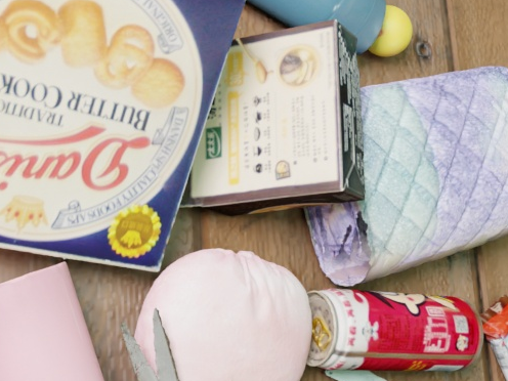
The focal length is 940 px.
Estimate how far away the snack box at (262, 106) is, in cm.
62.1
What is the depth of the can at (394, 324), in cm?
65.2
